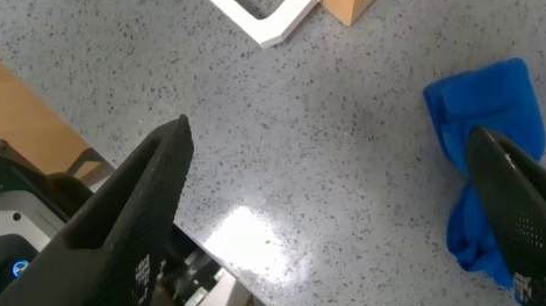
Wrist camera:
pixel (297, 289) z-depth: 11.7 inches
pixel (389, 81) z-depth: 11.4 inches
camera depth of pixel (525, 208): 3.4 inches
Distance (pixel (525, 208), pixel (297, 289)): 9.3 inches
line length pixel (127, 117) to pixel (389, 81): 8.5 inches
pixel (124, 96) → pixel (419, 106) length: 9.4 inches
deeper object, pixel (124, 96) vs pixel (123, 173): pixel (124, 96)
